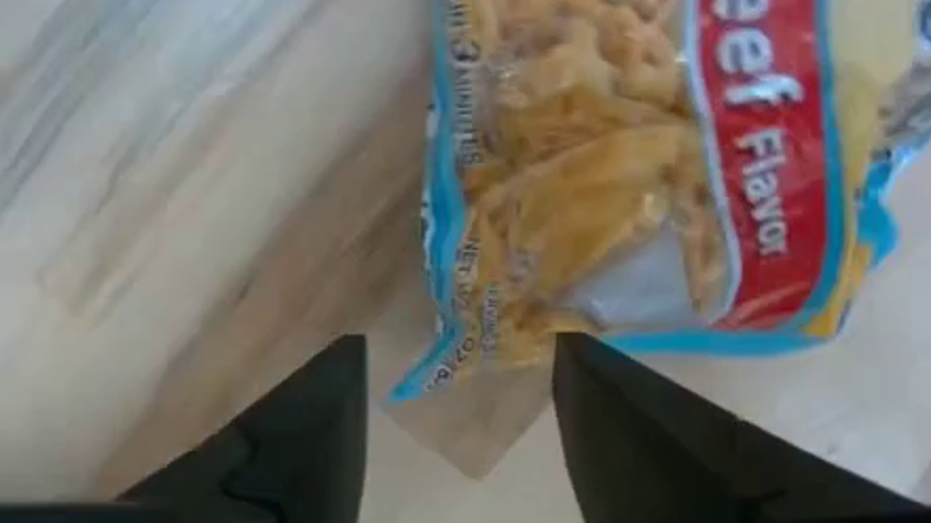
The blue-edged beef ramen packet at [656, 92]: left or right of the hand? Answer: The blue-edged beef ramen packet at [656, 92]? right.
